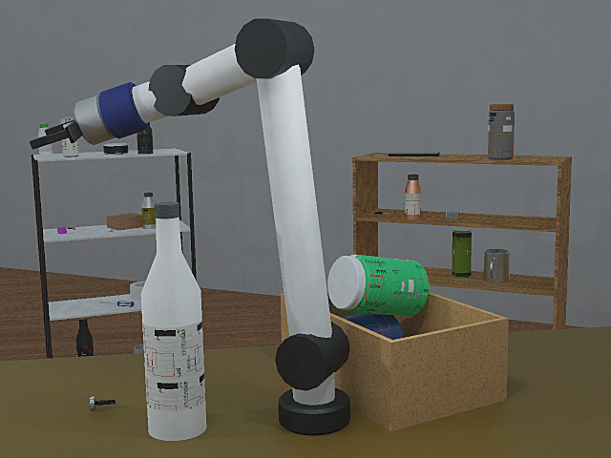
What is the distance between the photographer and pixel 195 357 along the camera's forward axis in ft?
3.473

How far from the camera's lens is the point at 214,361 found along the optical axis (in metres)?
1.365

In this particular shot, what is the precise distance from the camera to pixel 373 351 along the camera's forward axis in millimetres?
1094

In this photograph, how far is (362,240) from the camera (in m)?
2.391

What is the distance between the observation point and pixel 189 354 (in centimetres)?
105.1

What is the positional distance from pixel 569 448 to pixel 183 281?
0.519m

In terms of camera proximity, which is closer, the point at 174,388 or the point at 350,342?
the point at 174,388

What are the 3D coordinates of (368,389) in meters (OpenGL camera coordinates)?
(0.084, -0.216, -1.116)

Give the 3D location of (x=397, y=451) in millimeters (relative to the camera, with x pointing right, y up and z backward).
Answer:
(113, -273, -1017)

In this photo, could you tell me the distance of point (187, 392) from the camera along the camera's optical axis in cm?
105.7

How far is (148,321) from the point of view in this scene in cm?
104.5

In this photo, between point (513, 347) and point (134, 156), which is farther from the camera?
point (134, 156)

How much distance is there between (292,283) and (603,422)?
45.1cm

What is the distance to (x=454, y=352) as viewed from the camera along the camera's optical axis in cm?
111.2

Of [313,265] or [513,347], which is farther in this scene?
[513,347]

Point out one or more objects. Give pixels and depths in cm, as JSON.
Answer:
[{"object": "bottle", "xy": [173, 337], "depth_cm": 103.9}, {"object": "jar", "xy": [378, 285], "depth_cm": 122.0}]

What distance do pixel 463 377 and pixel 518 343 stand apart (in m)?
0.331

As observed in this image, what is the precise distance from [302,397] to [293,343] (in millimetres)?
78
